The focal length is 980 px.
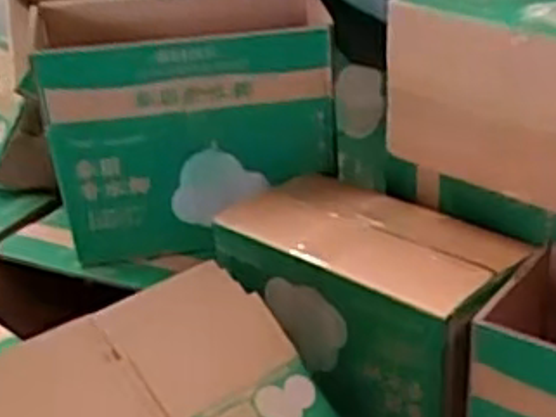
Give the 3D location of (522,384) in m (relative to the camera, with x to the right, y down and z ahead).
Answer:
(0.177, 0.128, 0.688)

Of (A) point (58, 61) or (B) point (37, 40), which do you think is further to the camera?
(B) point (37, 40)

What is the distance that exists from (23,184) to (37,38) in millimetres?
190

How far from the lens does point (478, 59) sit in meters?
0.75

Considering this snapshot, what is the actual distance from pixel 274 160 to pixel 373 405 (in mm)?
265

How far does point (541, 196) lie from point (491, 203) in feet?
0.20

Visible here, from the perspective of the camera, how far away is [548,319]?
0.78m

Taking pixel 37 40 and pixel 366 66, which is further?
pixel 366 66

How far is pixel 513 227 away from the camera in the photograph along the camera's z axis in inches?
31.97

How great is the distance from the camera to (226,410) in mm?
746

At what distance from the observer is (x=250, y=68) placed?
896 mm

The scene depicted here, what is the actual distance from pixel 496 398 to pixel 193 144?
381 mm

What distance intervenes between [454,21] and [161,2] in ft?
1.13

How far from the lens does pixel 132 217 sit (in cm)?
96.0

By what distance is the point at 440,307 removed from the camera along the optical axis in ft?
2.43

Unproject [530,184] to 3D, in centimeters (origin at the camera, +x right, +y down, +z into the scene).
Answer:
(19.8, -1.9, 75.4)

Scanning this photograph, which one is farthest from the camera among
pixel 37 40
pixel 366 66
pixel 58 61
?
pixel 366 66

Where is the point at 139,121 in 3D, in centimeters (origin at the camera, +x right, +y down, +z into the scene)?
(-12.3, -7.6, 91.1)

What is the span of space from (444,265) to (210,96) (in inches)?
10.85

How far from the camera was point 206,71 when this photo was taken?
0.90 meters

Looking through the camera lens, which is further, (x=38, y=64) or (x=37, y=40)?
(x=37, y=40)

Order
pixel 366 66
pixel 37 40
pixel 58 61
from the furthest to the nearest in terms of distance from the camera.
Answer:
pixel 366 66 → pixel 37 40 → pixel 58 61

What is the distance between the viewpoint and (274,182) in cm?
96.3
